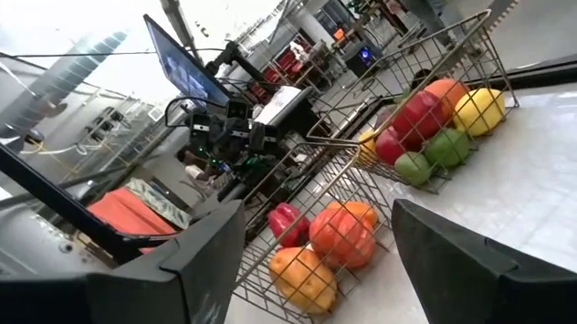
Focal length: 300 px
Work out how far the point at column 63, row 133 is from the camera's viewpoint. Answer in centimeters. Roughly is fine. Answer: Around 371 centimeters
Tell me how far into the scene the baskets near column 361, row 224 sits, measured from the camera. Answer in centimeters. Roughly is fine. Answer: Around 36 centimeters
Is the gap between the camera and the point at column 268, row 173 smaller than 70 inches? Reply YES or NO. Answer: YES
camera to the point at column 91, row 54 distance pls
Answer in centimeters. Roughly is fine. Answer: Around 317 centimeters
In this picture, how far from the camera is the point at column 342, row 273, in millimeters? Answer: Around 384 millimeters
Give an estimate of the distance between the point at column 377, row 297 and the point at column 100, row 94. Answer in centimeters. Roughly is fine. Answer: Around 442 centimeters
